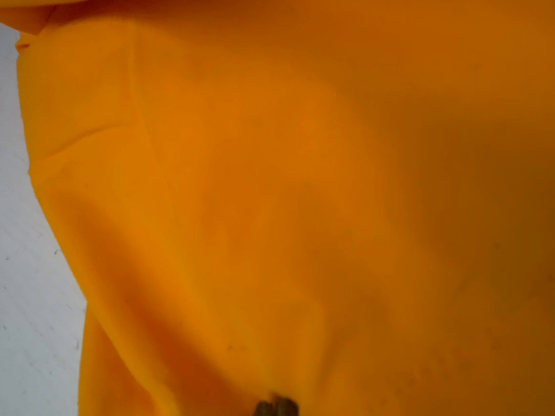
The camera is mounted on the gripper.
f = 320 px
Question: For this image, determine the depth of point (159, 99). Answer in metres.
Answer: 0.11 metres

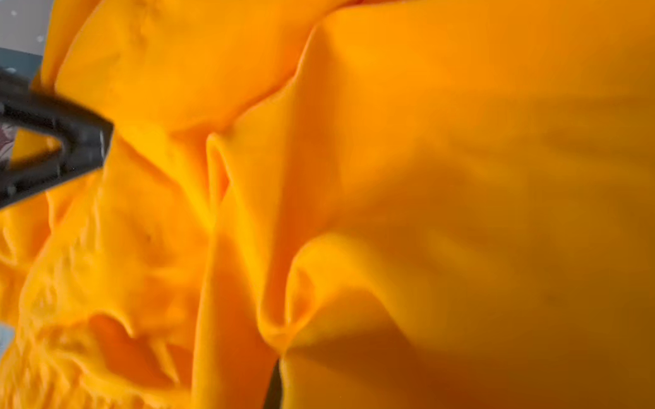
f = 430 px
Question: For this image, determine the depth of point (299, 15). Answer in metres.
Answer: 0.12 metres

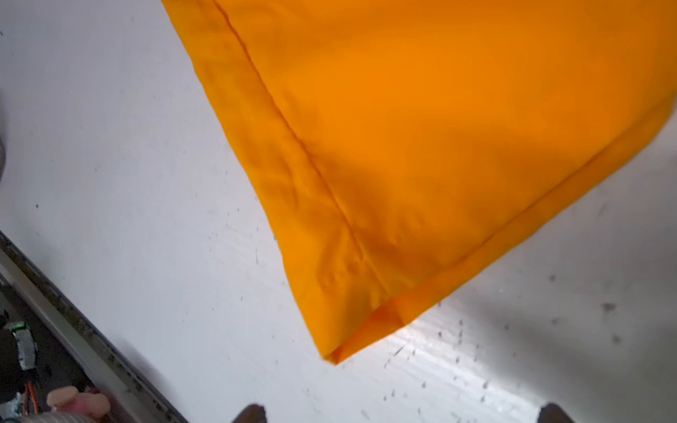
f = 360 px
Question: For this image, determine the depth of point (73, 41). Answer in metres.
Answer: 0.37 metres

